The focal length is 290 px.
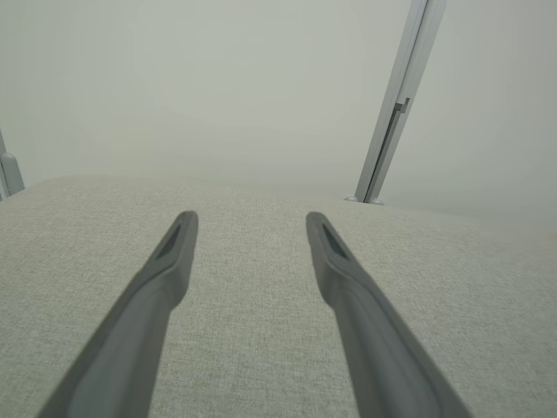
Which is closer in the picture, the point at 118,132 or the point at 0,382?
the point at 0,382

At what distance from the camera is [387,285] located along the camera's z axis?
0.285m

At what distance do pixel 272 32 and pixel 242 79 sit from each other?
0.381 ft

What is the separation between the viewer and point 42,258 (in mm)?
260

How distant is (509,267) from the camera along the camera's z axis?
34.7 centimetres

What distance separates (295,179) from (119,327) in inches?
27.80

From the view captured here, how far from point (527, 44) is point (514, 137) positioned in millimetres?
204

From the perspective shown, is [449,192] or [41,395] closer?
[41,395]

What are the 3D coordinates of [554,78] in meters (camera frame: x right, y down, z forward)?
(0.612, -0.290, 0.625)

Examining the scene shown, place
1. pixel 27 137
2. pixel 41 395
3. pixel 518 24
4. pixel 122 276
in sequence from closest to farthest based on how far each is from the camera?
pixel 41 395 → pixel 122 276 → pixel 518 24 → pixel 27 137

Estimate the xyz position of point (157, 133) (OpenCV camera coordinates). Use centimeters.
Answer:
(-30.8, -19.3, 70.3)

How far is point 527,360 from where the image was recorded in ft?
0.766

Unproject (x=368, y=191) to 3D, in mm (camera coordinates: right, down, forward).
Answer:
(242, -49, 781)

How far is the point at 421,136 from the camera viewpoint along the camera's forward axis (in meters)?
0.699

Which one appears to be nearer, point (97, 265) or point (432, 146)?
point (97, 265)

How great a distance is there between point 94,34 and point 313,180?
0.621 m

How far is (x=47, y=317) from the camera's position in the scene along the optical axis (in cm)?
20.7

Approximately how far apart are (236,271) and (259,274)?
2.3cm

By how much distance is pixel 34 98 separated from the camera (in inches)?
26.19

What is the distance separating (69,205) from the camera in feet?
1.156

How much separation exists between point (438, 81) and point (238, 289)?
65.5 centimetres

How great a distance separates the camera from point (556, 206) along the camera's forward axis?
0.778 metres

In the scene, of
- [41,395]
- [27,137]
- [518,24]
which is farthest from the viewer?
[27,137]
